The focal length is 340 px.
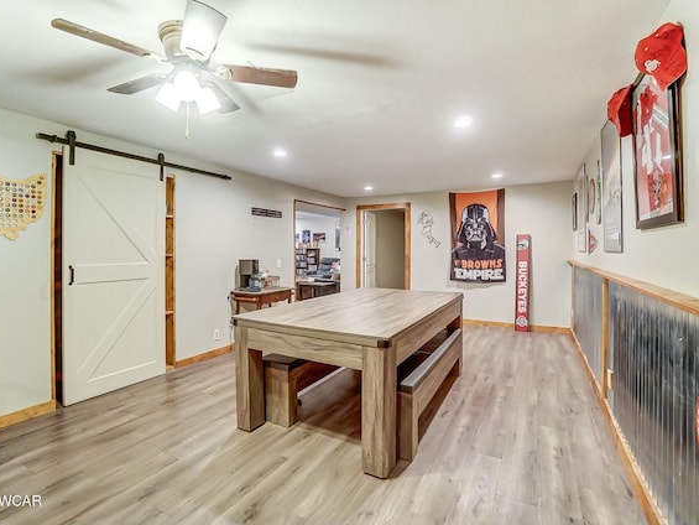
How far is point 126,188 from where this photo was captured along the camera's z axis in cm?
321

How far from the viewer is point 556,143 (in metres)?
3.30

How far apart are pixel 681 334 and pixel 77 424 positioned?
11.8ft

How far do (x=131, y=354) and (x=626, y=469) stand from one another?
3.87 m

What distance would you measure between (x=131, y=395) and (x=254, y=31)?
3.05 m

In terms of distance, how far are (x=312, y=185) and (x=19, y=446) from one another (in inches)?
168

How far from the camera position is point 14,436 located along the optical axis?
2.34 metres

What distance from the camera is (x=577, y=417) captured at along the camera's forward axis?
8.44 feet

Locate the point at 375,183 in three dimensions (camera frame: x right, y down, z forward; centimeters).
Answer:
(39, -120, 525)

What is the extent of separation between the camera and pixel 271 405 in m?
2.49

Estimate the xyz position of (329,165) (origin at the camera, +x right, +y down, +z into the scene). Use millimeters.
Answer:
(-240, -1164, 4122)

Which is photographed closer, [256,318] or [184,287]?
[256,318]

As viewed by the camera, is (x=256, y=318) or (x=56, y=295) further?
(x=56, y=295)

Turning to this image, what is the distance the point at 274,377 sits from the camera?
2454 millimetres

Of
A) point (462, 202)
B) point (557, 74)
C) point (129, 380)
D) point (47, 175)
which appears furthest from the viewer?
point (462, 202)

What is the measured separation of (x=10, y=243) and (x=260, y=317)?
6.52 ft

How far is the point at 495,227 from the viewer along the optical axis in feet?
18.3

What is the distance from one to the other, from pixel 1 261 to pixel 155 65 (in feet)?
6.27

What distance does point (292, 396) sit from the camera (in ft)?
8.11

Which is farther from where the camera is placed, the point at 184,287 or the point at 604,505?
the point at 184,287

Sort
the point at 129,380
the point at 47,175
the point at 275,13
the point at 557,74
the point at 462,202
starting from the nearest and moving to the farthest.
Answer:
the point at 275,13, the point at 557,74, the point at 47,175, the point at 129,380, the point at 462,202

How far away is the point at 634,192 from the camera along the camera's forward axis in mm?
2020

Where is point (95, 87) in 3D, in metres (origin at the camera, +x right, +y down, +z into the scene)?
(-1.61, -1.11, 2.16)
